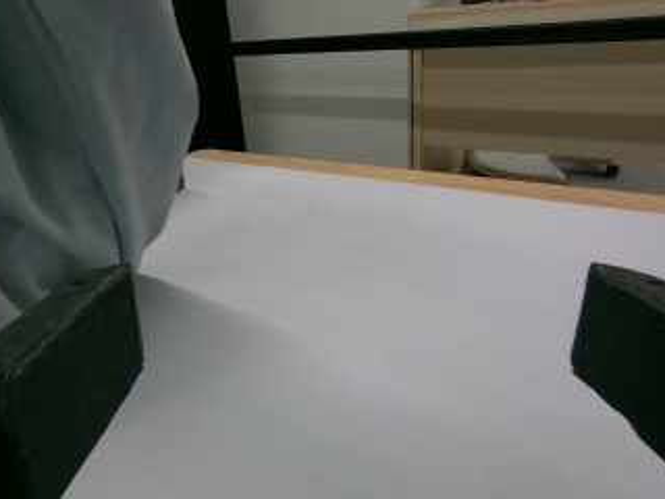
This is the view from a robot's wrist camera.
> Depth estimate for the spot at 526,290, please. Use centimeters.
about 31 cm
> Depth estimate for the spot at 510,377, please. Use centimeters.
about 24 cm
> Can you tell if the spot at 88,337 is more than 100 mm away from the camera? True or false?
false
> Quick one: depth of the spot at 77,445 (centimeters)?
about 7 cm
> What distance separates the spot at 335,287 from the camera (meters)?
about 0.33 m
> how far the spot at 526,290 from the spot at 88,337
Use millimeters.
about 295 mm
